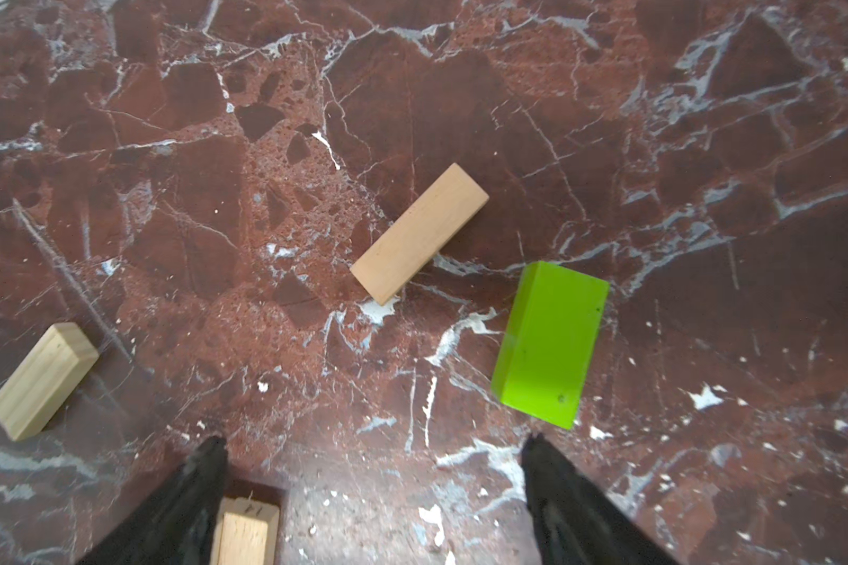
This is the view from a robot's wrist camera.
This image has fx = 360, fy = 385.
axial distance tip to the short pale grooved wood block at 61,358: 10.1 cm
L/R offset from the fingertips to the plain pale plank at 453,199: 4.4 cm to the right
the plain pale plank at 453,199 distance to camera: 18.3 cm
